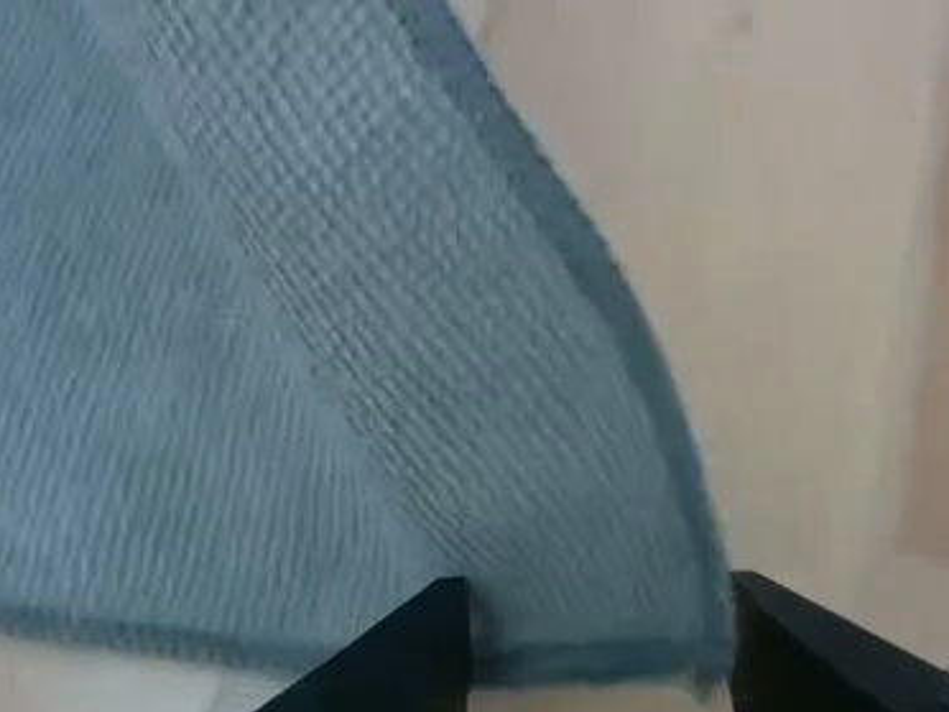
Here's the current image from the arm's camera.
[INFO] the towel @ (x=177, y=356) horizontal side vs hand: left
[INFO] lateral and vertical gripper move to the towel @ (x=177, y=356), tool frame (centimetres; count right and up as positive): [-6.3, 2.8]
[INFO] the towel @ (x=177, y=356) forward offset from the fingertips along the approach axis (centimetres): 2.9
